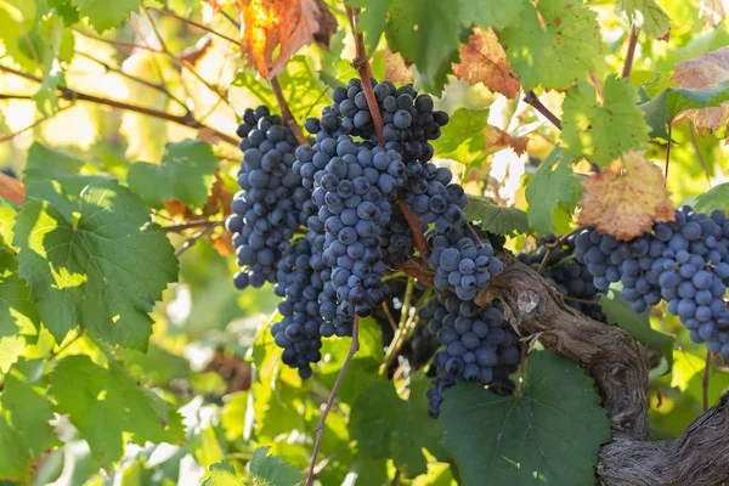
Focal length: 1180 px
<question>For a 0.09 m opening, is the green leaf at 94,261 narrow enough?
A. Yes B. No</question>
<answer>B.</answer>
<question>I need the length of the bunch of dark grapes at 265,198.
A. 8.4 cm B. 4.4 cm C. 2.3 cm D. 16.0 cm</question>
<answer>D.</answer>
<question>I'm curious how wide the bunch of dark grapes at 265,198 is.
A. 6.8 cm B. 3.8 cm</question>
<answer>A.</answer>
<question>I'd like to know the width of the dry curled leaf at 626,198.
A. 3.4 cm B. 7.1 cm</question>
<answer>B.</answer>
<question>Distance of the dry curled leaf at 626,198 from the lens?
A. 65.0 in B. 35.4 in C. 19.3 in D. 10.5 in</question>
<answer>B.</answer>
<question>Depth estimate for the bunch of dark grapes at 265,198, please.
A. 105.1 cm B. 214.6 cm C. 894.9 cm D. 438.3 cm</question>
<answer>A.</answer>
